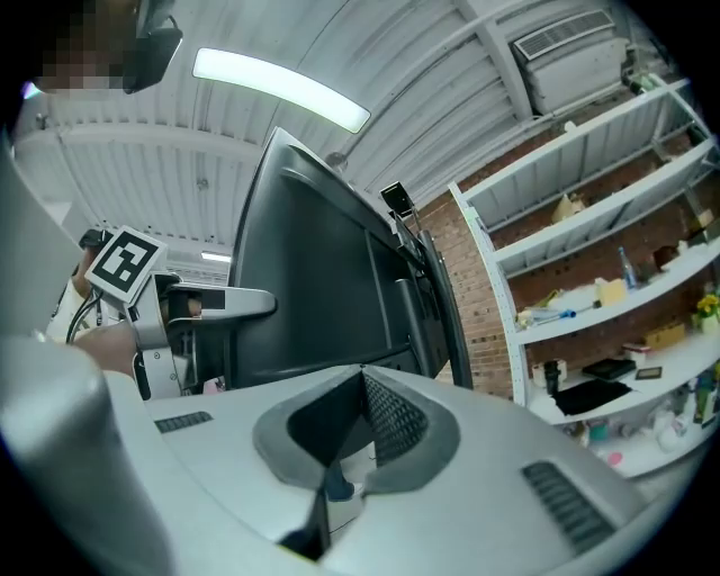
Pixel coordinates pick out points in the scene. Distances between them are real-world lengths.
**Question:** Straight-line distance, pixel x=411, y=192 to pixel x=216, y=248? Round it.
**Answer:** About 3.28m, straight-line.

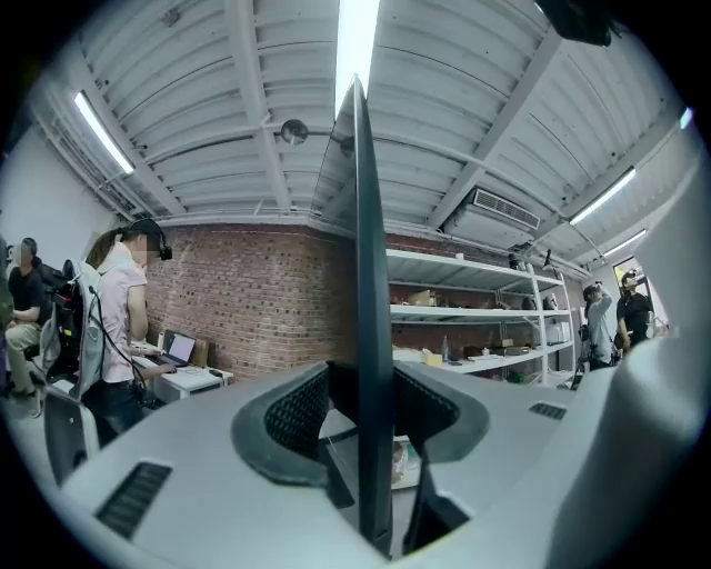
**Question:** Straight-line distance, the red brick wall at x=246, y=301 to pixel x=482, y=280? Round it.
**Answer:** About 2.58m, straight-line.

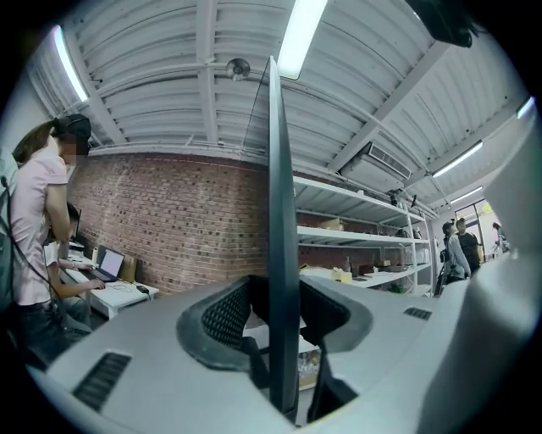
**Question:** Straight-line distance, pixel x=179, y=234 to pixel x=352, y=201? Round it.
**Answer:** About 1.93m, straight-line.

